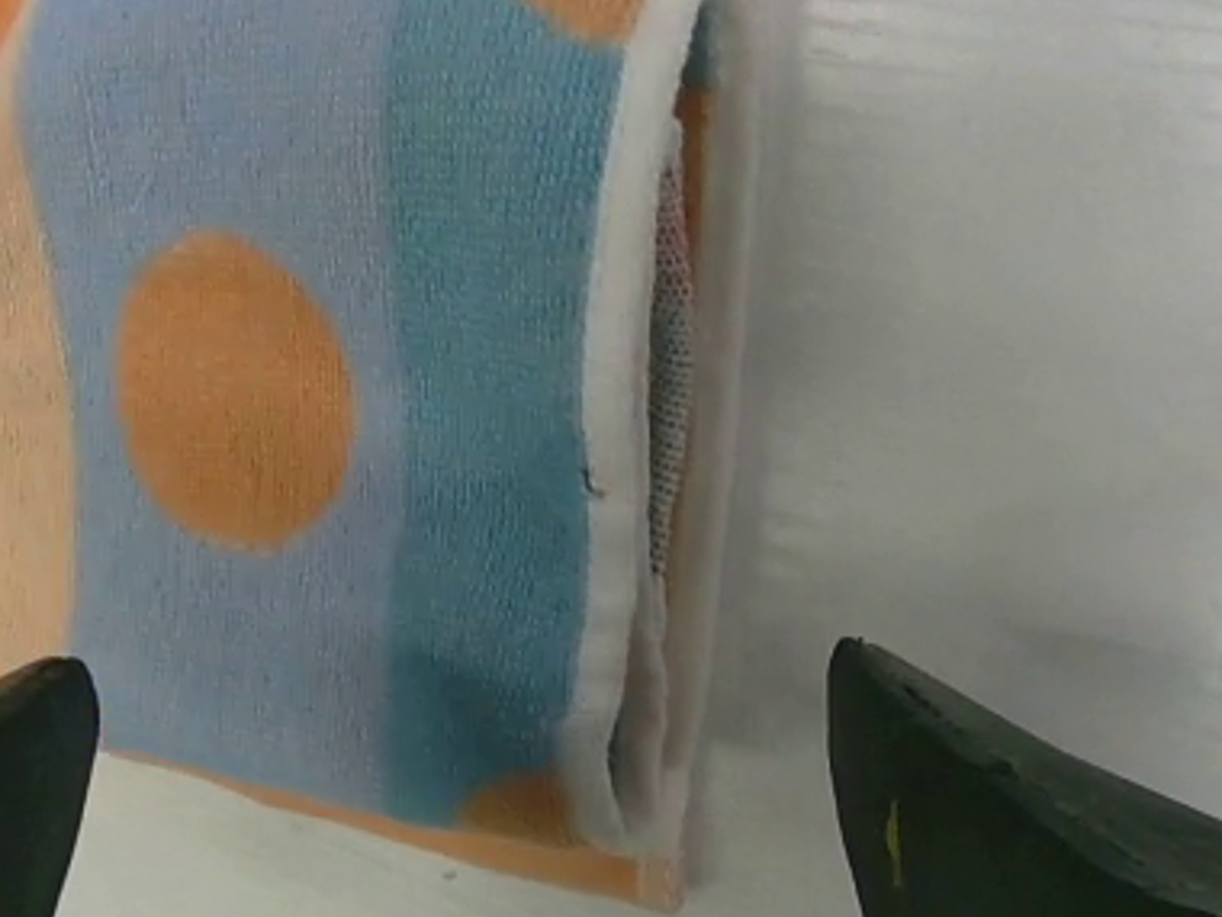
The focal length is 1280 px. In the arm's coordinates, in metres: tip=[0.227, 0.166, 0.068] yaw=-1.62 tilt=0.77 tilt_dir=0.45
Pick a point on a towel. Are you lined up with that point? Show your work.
Towel: at (213, 307)
Spot straight below the gripper: (513, 642)
Error right in the image ≈ -0.043 m
Error up in the image ≈ 0.042 m
Image right, in the arm's axes = (cos(yaw), sin(yaw)) = (cos(-1.62), sin(-1.62)) = (-0.049, -0.999)
Image up, in the arm's axes = (-sin(yaw), cos(yaw)) = (0.999, -0.049)
Move = error right * image right + error up * image up = -0.043 * (-0.049, -0.999) + 0.042 * (0.999, -0.049) = (0.044, 0.041) m
Target = tip + move = (0.227, 0.166) + (0.044, 0.041) = (0.271, 0.207) m
Distance to move = sqrt(0.044^2 + 0.041^2) = 0.060 m
Lined up (within 0.02 m)? 0.060 >= 0.02, so no
